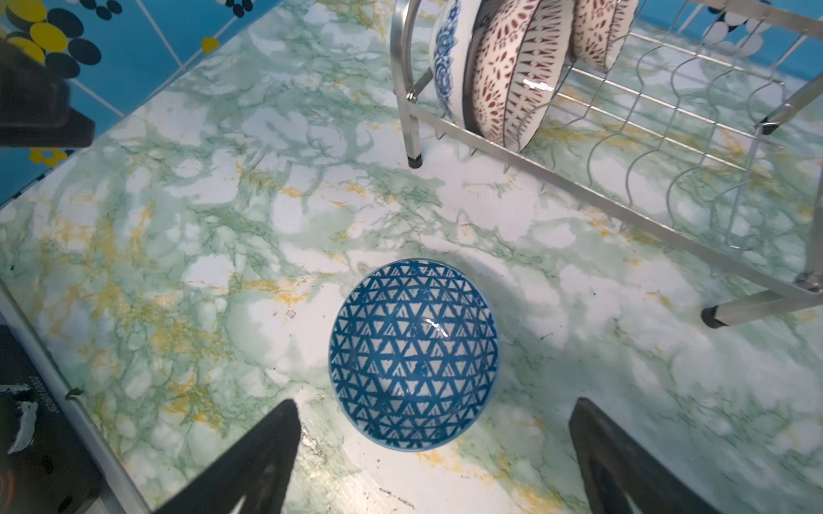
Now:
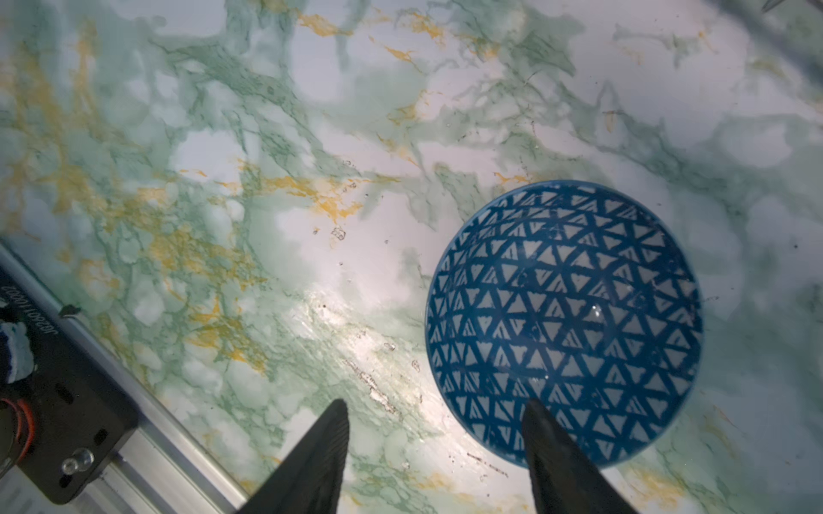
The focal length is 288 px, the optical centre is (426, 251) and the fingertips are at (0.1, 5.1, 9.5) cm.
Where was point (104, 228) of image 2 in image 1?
[122, 326]
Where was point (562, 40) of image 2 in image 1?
[433, 189]
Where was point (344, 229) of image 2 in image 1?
[294, 311]
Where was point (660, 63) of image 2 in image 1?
[490, 196]
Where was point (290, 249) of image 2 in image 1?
[254, 328]
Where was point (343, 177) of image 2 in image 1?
[298, 276]
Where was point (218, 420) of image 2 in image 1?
[171, 481]
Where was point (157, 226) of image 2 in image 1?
[161, 320]
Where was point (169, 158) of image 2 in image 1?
[182, 274]
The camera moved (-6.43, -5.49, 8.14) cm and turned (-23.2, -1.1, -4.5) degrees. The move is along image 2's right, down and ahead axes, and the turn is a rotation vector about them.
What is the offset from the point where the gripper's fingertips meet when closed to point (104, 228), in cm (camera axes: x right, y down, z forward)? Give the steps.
In image 1: (122, 326)
Lens distortion: small, but non-square pixels can throw off triangulation
Depth ≈ 19.1 cm
Right of the camera ≈ -21.6 cm
Down from the camera ≈ -1.4 cm
Offset = (right, down, depth) - fingertips = (-21.6, -1.4, 19.1) - (0.1, 5.1, 9.5) = (-21.7, -6.5, 9.6) cm
Between the fingers? no
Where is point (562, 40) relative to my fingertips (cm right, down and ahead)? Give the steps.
In image 1: (433, 189)
Lens distortion: small
With the camera's turn undone = (433, 189) rotated by (23.2, 1.1, 4.5) degrees = (452, 48)
Shift in x = 452 - 562 = -110 px
Pixels from centre = 452 - 426 = 26 px
Depth = (focal length × move right - pixels from centre × move ahead) / shift = (288 × (-6.43) - 26 × 8.14) / (-110) = (-1851.84 - 211.64) / (-110) = -2063.48 / (-110) = 18.8 cm
Right of the camera ≈ 8.7 cm
Down from the camera ≈ -13.0 cm
Offset = (right, down, depth) - fingertips = (8.7, -13.0, 18.8) - (0.1, 5.1, 9.5) = (8.6, -18.1, 9.3) cm
Between the fingers? no
